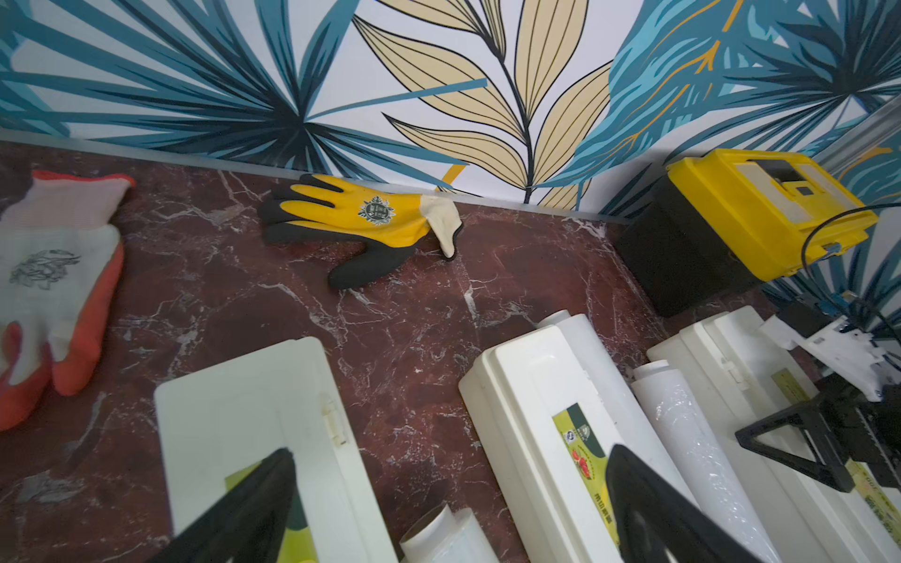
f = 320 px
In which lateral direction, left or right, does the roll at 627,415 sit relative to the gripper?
right

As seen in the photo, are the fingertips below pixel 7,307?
yes

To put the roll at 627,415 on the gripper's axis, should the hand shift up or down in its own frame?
down

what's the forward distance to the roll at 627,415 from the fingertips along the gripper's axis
15.4 cm

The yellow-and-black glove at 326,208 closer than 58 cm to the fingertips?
yes

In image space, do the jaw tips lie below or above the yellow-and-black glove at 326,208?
below

